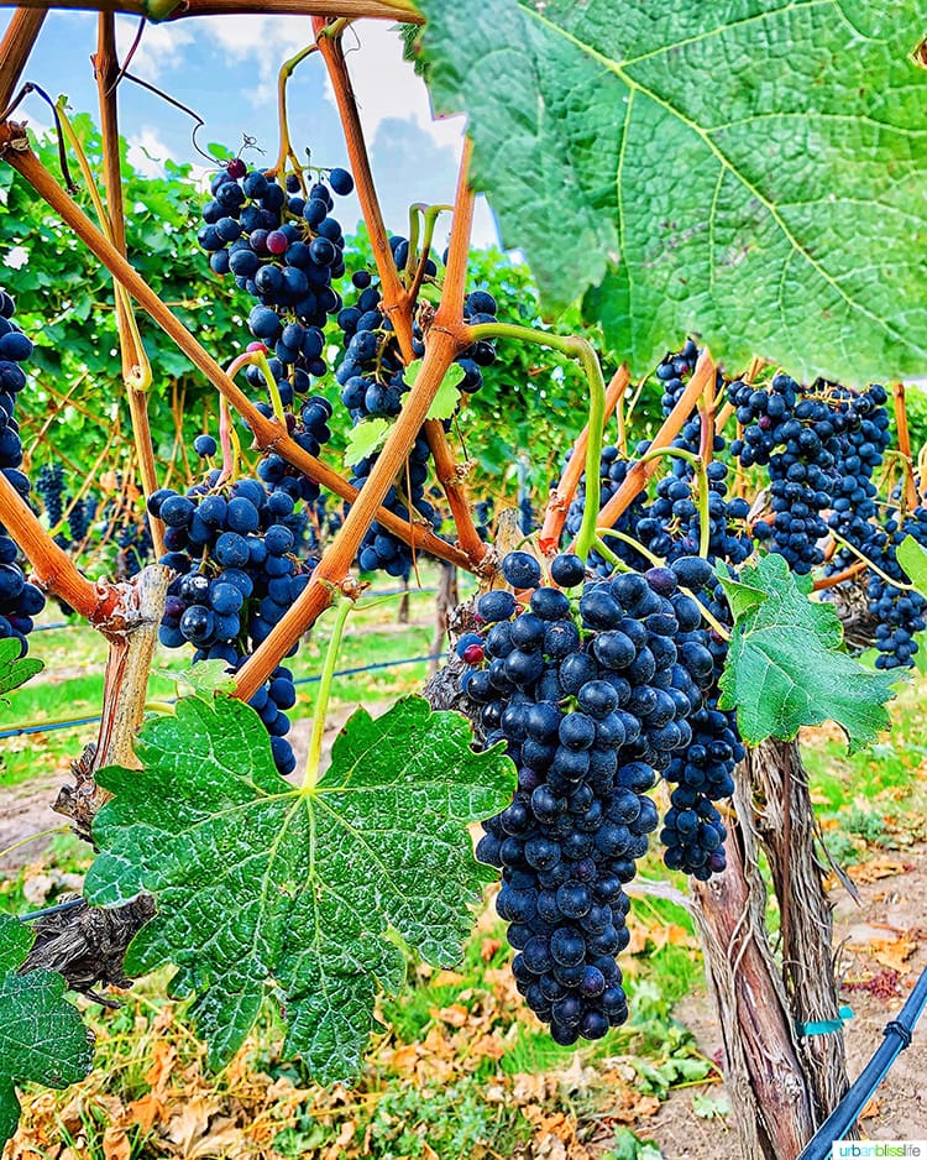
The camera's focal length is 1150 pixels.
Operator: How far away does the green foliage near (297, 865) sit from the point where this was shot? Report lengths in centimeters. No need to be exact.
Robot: I'd say 37 cm.
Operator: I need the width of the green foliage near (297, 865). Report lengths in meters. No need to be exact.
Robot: Somewhere near 0.14 m.
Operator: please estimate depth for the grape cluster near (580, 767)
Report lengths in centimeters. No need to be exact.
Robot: The grape cluster near (580, 767) sits about 40 cm away.
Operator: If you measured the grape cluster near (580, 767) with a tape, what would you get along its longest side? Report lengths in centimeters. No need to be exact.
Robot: Roughly 18 cm at its longest.
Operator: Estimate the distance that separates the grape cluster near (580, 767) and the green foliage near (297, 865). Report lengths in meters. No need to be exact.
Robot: Looks like 0.10 m.
